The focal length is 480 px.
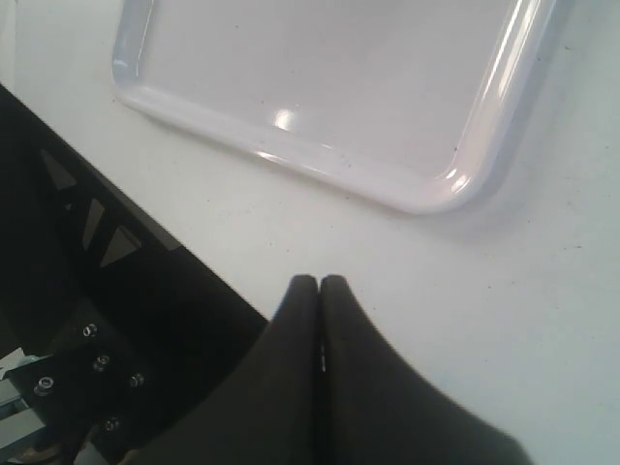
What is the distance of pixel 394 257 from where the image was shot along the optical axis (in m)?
0.266

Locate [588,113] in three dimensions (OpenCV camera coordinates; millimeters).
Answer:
(132, -45, 228)

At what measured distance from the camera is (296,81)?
294mm

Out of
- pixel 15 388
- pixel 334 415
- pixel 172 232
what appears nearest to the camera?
pixel 334 415

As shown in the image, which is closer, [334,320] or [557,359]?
[334,320]

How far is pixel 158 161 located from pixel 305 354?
0.286m

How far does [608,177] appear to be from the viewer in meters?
0.223

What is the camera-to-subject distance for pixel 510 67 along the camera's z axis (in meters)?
0.239

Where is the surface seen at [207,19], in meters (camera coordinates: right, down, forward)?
(-0.069, -0.129, 0.326)

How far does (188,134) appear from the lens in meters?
0.331

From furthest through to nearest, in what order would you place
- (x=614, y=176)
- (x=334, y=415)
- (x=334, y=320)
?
1. (x=614, y=176)
2. (x=334, y=320)
3. (x=334, y=415)

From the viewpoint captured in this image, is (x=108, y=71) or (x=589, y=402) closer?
(x=589, y=402)

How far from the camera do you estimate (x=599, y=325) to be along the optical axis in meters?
0.223

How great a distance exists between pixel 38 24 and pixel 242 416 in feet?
1.443

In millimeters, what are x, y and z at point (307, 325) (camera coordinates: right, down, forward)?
(0, 22, 92)

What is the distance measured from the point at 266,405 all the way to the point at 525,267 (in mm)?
204

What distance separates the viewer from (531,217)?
0.237 meters

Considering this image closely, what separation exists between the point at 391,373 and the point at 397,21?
236mm

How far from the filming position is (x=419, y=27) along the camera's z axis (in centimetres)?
26.3

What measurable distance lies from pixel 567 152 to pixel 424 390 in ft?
0.657

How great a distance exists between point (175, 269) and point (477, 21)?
10.75 inches

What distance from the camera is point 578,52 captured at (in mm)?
230

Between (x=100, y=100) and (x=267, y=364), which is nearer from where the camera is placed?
(x=267, y=364)
